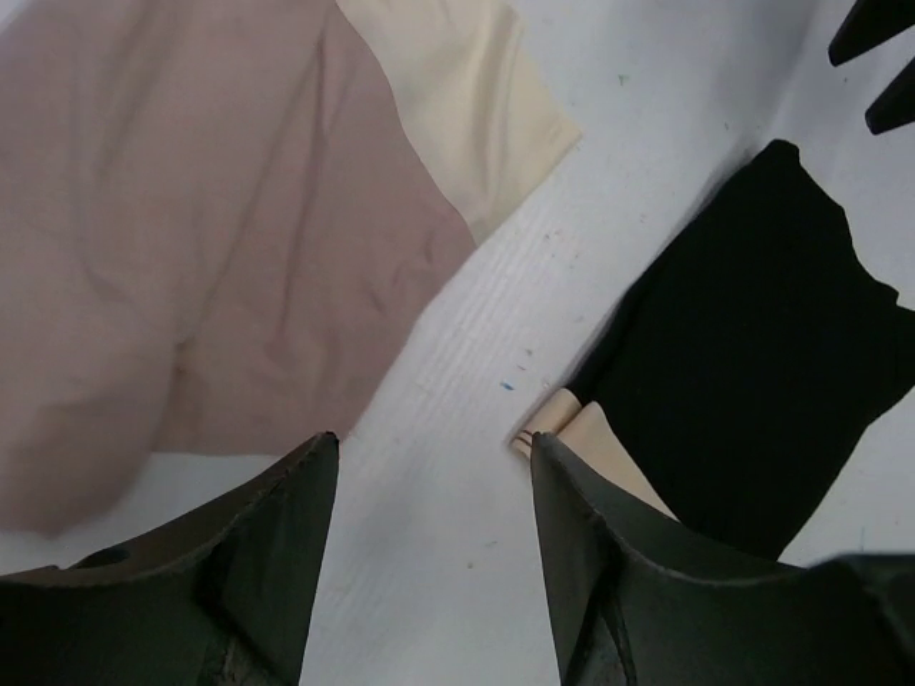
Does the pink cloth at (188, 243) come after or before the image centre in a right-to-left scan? after
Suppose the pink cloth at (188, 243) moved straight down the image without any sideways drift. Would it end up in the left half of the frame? yes
